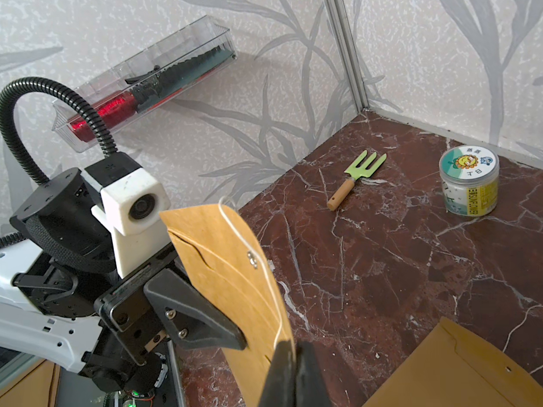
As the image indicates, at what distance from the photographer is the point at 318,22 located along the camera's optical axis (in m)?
0.731

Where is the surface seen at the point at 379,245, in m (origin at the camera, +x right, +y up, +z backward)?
(0.200, -0.072, -0.533)

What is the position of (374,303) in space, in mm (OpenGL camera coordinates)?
(167, -150, -471)

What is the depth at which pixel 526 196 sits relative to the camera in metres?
0.462

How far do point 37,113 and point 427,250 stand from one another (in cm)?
76.5

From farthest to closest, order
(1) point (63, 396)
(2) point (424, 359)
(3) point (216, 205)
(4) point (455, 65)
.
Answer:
(1) point (63, 396), (4) point (455, 65), (2) point (424, 359), (3) point (216, 205)

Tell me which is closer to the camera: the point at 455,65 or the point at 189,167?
the point at 455,65

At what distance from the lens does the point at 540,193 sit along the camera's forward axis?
1.491ft

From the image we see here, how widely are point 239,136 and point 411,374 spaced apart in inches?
24.02

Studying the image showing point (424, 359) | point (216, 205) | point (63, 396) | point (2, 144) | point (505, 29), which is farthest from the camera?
point (63, 396)

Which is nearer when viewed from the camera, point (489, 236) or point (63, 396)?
point (489, 236)

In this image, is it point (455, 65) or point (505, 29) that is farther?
point (455, 65)

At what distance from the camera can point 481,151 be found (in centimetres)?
45.4

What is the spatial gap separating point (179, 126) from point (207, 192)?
184 mm

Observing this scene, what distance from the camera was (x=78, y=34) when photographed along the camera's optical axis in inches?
22.14

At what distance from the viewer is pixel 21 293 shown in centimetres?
30.8

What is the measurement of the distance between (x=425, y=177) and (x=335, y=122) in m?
0.375

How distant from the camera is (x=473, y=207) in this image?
1.532ft

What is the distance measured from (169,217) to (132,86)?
47.0 cm

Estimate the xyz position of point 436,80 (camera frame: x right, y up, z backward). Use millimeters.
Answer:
(365, 253, -608)

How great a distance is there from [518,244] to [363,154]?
36.2 centimetres

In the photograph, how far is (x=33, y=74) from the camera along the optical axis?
1.848 ft

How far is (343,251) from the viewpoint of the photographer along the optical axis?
560mm
